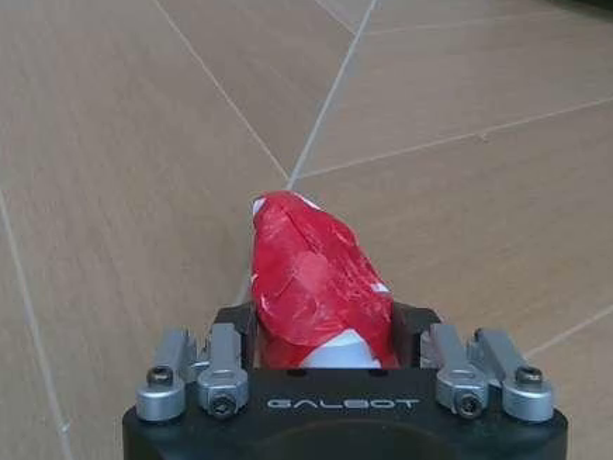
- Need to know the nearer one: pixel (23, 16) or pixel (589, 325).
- Pixel (589, 325).
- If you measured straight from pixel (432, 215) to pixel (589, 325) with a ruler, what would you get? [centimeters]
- 9.6 cm.
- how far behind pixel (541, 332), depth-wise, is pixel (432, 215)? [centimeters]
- 4.4 cm.
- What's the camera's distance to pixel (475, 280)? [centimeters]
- 28.5 cm.
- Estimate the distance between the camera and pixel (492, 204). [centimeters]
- 32.9 cm.
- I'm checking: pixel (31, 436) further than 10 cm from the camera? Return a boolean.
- True
